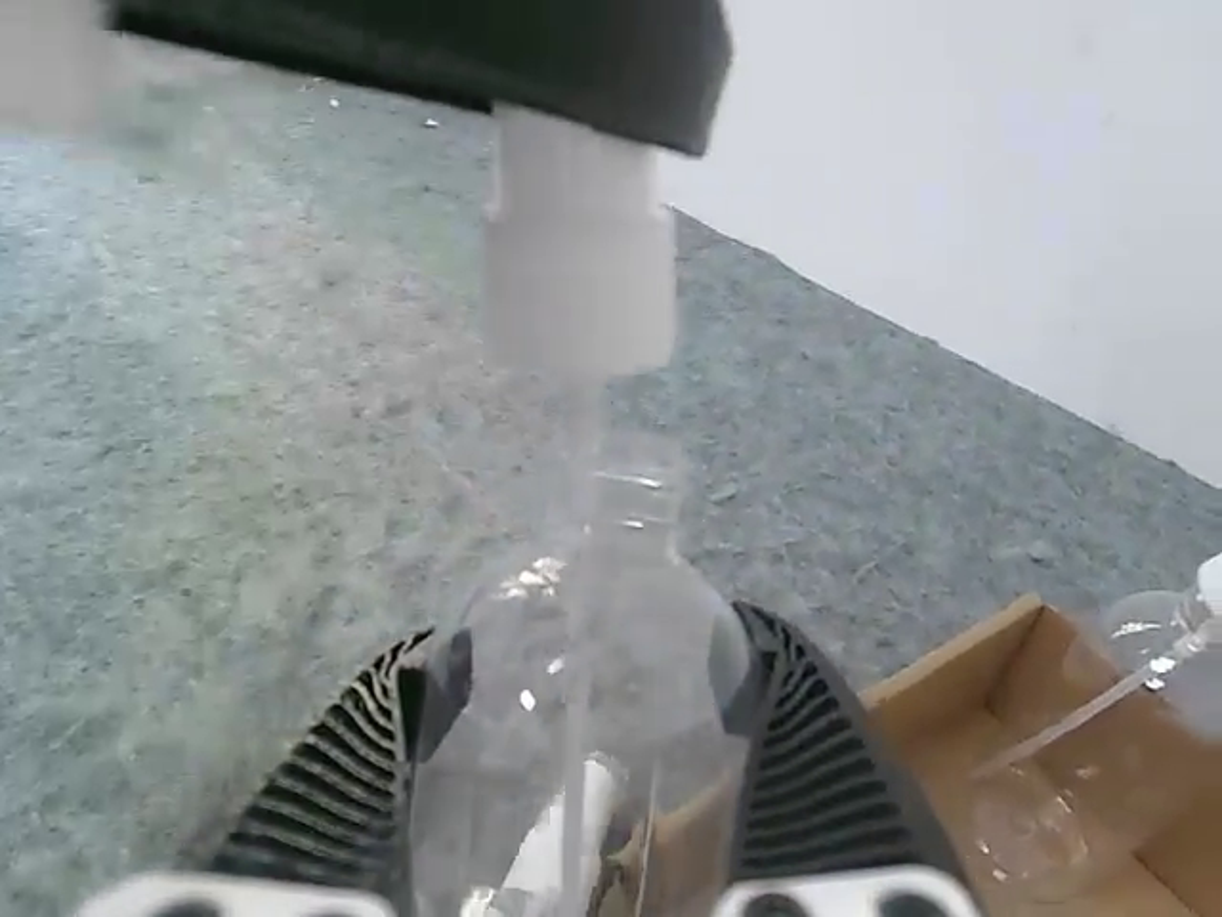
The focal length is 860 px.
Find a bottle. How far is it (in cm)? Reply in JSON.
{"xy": [608, 667], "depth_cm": 10.8}
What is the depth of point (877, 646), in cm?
30.8
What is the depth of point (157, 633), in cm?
25.6
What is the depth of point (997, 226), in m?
0.401
